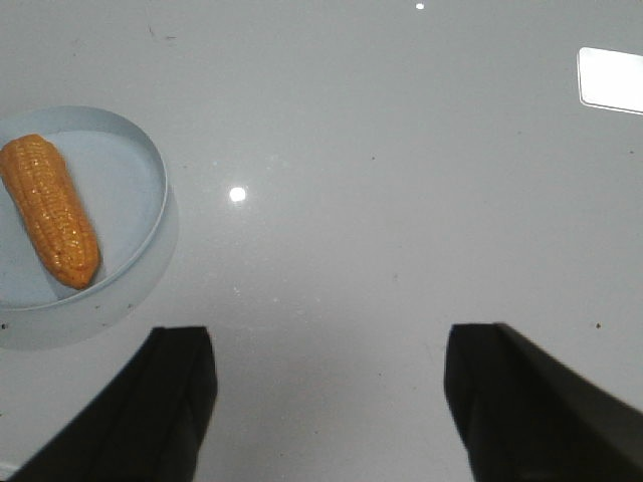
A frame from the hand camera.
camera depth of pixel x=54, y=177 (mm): 377
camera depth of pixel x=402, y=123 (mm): 452
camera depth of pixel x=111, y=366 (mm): 346
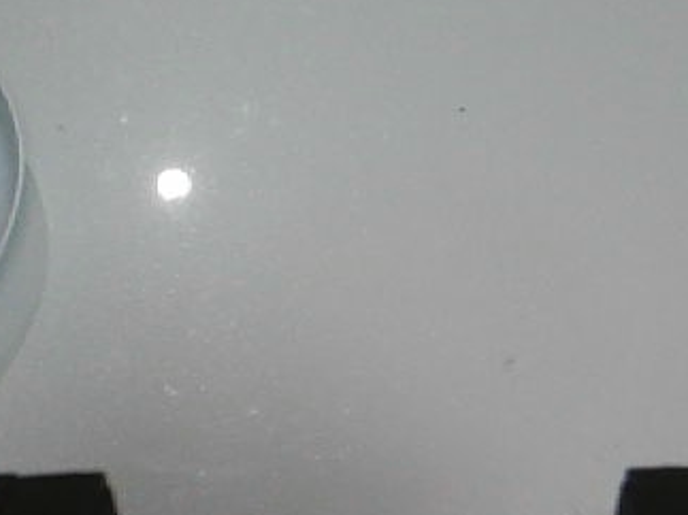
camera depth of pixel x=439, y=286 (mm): 392
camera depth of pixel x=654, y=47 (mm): 448
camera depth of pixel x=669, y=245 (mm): 403
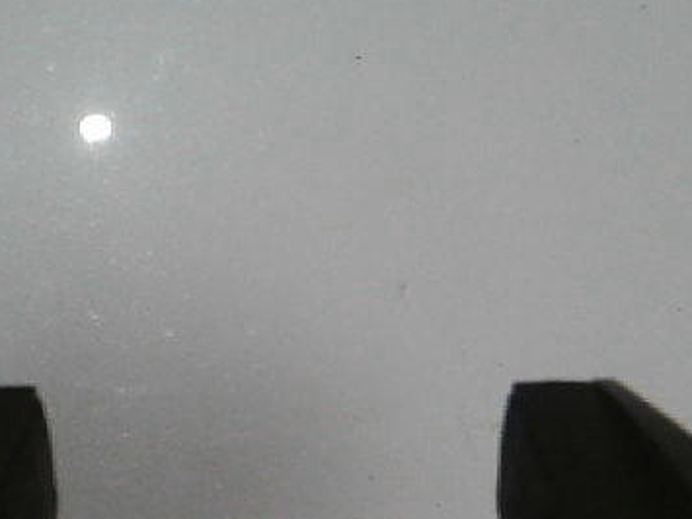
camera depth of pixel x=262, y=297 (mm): 378
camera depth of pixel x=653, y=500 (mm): 94
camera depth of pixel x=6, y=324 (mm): 362
